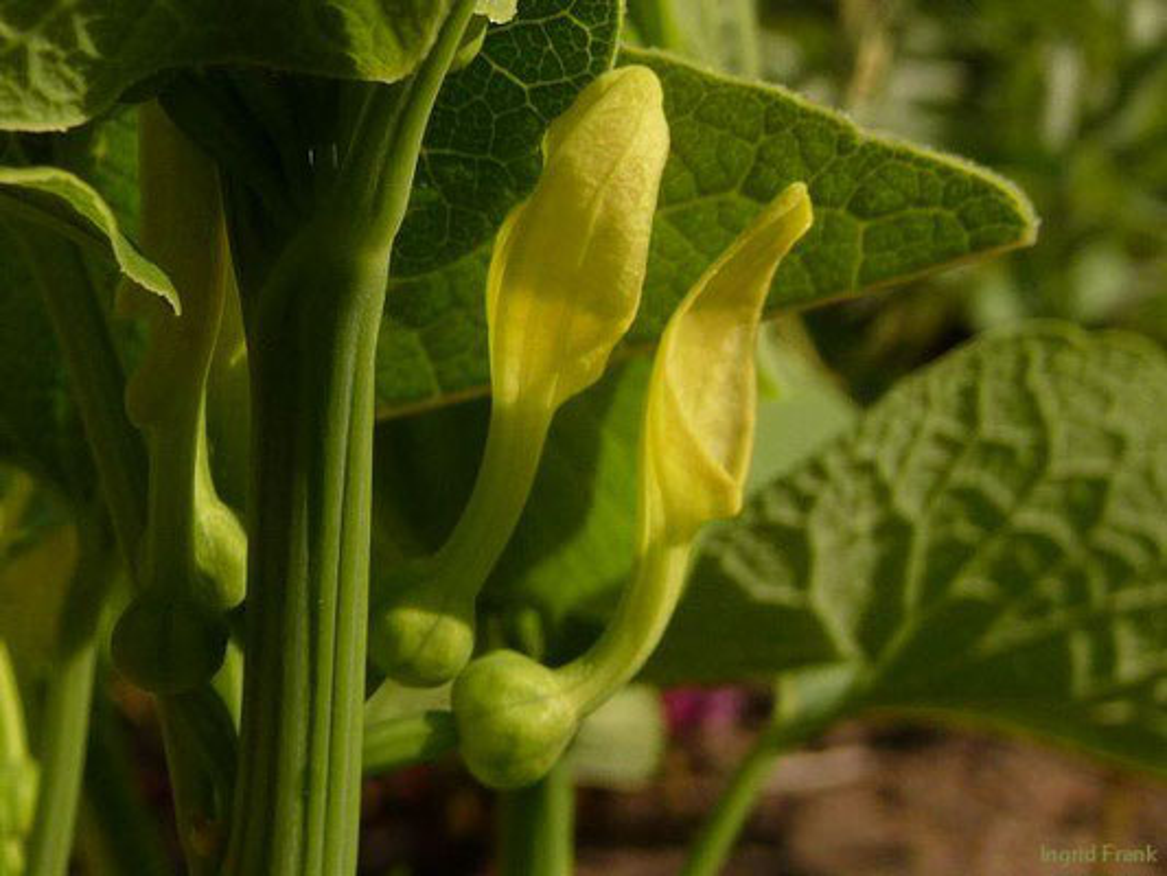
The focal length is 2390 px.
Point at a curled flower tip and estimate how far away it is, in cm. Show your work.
Location: (714, 373)
Edges: (671, 531), (793, 185)
Span in pixels = sqrt((793 - 671)**2 + (531 - 185)**2) = 367 px
True span ~ 2.1 cm
Distance from the camera = focal length * true span / span in pixels = 2390 * 2.1 / 367 = 13.7 cm
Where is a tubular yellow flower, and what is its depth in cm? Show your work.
Location: (541, 349)
Edges: (414, 682), (642, 68)
Span in pixels = sqrt((642 - 414)**2 + (682 - 68)**2) = 655 px
True span ~ 3.6 cm
Distance from the camera = focal length * true span / span in pixels = 2390 * 3.6 / 655 = 13.1 cm
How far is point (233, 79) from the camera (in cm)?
12.1
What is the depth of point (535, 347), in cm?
13.5
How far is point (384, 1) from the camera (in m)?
0.113
